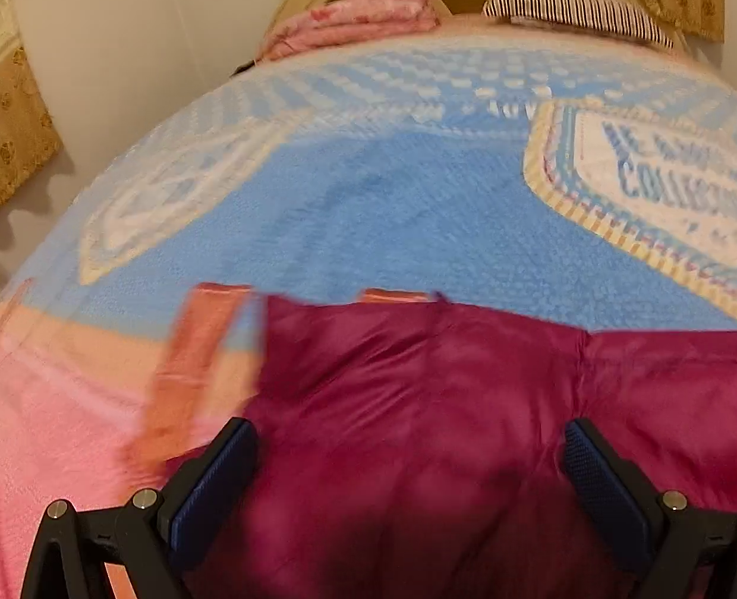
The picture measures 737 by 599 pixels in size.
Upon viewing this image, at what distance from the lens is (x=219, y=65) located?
157.1 centimetres

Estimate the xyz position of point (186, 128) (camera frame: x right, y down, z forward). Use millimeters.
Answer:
(-376, -345, 619)

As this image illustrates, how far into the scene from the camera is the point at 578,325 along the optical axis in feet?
0.52

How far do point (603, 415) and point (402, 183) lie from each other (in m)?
0.21

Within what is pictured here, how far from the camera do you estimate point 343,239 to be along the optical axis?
0.24 meters

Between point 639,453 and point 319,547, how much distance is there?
123 millimetres

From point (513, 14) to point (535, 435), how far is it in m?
1.28

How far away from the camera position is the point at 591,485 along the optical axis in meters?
0.08

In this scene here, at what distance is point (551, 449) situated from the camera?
0.363 feet

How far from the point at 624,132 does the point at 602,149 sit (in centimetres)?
7.3

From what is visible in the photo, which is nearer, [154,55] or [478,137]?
[478,137]

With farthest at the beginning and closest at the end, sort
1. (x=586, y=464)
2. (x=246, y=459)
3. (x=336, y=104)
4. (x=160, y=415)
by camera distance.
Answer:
1. (x=336, y=104)
2. (x=160, y=415)
3. (x=246, y=459)
4. (x=586, y=464)

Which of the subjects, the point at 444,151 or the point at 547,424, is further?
the point at 444,151

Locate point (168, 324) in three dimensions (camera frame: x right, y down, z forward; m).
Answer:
(-0.136, 0.016, 0.222)

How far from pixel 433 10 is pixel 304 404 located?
1470mm

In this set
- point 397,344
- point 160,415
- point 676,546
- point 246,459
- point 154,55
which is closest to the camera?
point 676,546

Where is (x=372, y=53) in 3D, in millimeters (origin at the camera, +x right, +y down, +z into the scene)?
(-5, -570, 709)

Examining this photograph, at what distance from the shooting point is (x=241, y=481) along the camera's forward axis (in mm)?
99

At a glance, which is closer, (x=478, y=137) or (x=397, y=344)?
(x=397, y=344)

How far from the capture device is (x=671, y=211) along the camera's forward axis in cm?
19.9

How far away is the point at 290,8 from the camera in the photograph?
4.116ft

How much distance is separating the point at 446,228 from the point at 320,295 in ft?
0.29

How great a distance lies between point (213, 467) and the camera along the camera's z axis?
0.08m
